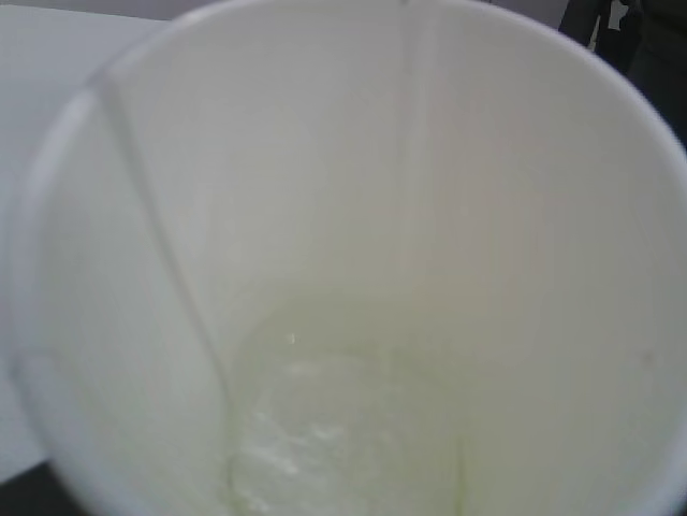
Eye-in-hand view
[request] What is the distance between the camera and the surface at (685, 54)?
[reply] roughly 31.4 centimetres
